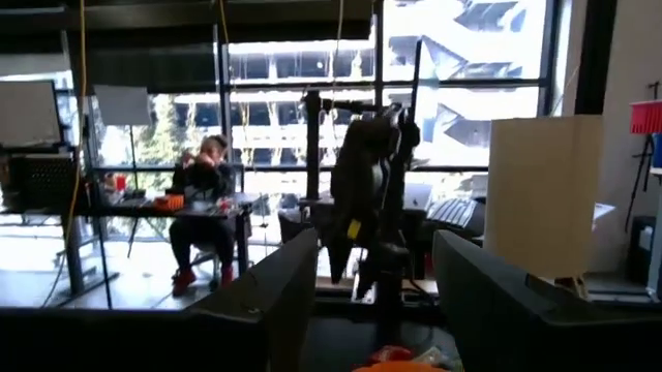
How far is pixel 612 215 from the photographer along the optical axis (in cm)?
277.3

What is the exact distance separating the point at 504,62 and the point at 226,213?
2837 millimetres

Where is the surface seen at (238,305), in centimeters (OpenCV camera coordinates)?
(-1.7, 2.1, 6.0)

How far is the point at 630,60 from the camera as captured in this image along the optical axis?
2695mm

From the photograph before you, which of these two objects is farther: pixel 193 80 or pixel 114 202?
pixel 193 80

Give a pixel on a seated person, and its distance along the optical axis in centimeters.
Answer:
(218, 182), 241.9 centimeters

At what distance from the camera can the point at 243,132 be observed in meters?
3.338

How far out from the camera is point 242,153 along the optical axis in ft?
11.088

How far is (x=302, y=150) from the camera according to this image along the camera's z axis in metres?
3.326

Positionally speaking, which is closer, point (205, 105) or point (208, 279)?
point (208, 279)

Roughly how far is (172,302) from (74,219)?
866 mm

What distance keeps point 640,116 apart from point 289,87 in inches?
106.12

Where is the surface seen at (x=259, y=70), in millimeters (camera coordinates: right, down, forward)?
(-720, -1141, 3209)

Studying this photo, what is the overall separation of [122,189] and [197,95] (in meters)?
1.254

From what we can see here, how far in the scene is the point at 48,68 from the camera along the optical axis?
3.191 meters

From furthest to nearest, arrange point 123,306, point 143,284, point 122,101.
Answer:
point 122,101 > point 143,284 > point 123,306

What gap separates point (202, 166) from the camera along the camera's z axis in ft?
7.870

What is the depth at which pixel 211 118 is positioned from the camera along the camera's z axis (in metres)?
3.311
